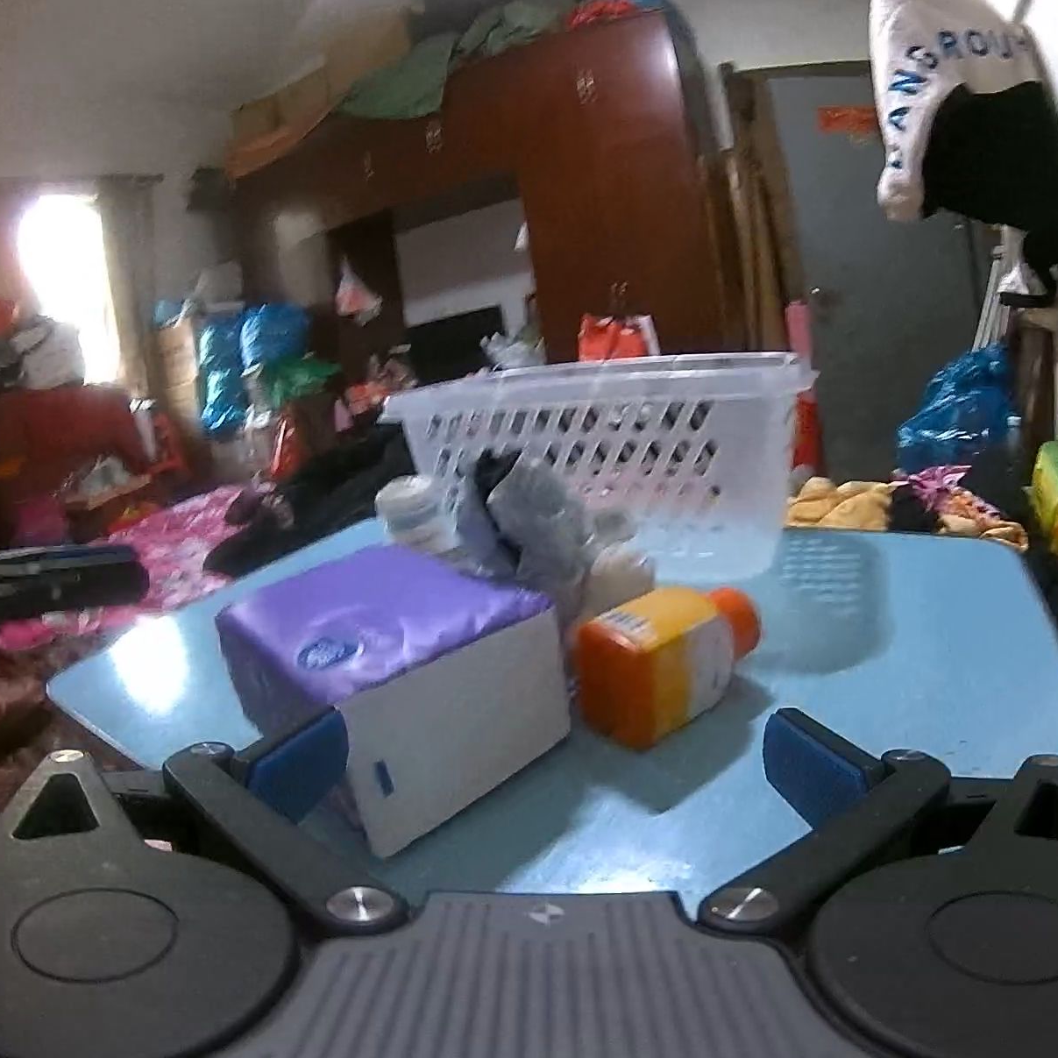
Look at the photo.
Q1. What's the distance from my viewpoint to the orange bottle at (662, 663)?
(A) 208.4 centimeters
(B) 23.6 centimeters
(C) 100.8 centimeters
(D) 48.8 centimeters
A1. (B)

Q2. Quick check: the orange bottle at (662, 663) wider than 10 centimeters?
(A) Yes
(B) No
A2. (B)

